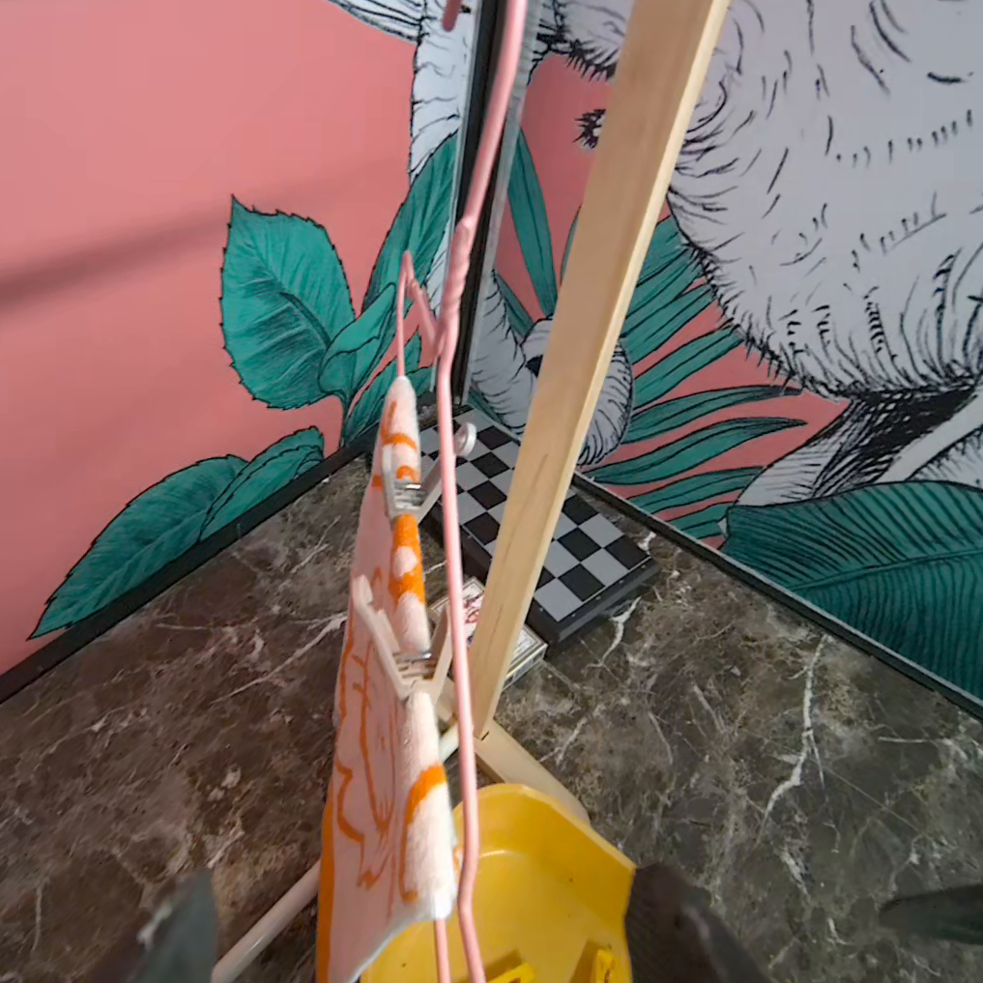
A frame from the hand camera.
Are my finger tips less than 56 cm off from the wooden post @ <681, 5>? Reply YES or NO.
YES

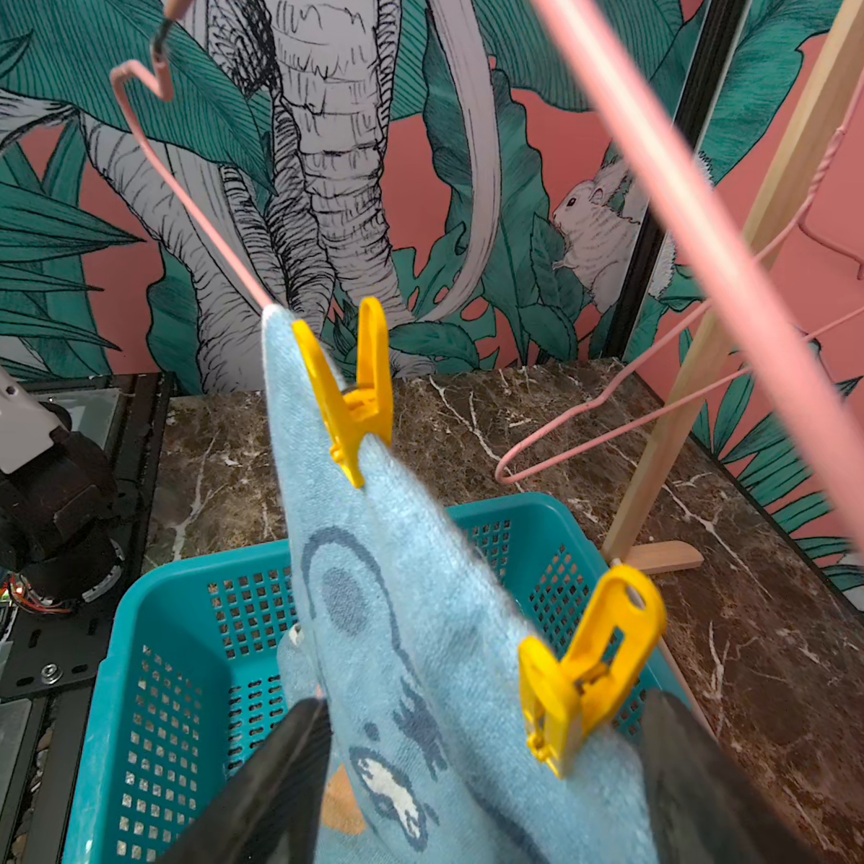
Are my finger tips less than 7 cm off from the yellow clothespin @ <356, 414>? Reply YES or NO.
NO

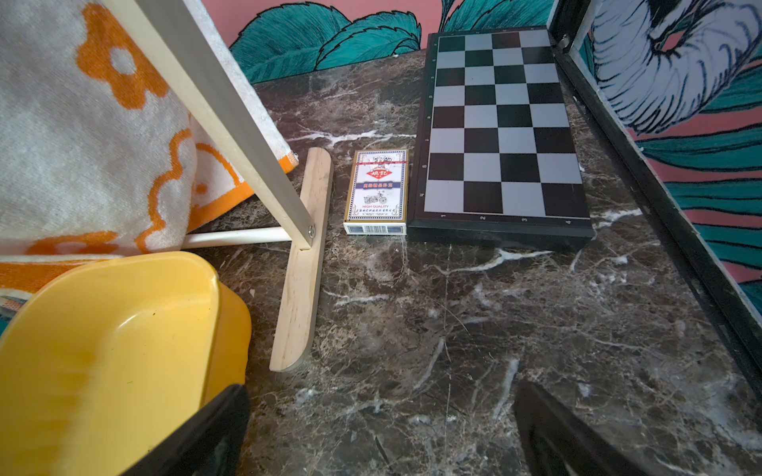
Are my finger tips less than 11 cm off from the chessboard @ <496, 182>? Reply YES or NO.
NO

